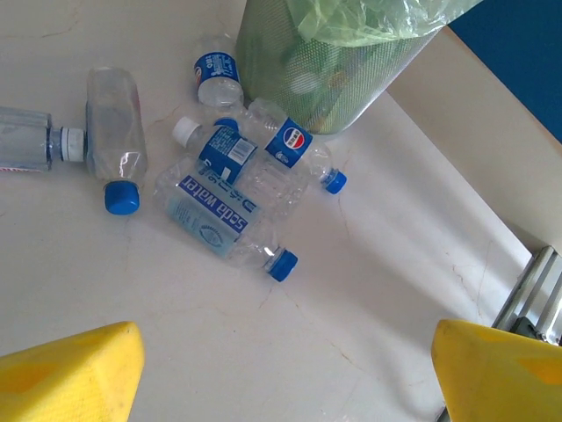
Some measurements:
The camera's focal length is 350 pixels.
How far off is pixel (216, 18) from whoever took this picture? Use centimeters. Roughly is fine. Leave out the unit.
57
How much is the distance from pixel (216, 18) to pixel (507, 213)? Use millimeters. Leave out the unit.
652
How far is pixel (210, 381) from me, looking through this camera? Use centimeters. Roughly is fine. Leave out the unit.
31
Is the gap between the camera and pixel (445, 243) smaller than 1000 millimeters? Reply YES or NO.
YES
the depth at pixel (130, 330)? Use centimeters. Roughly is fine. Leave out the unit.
9
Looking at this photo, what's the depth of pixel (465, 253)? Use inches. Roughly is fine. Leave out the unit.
21
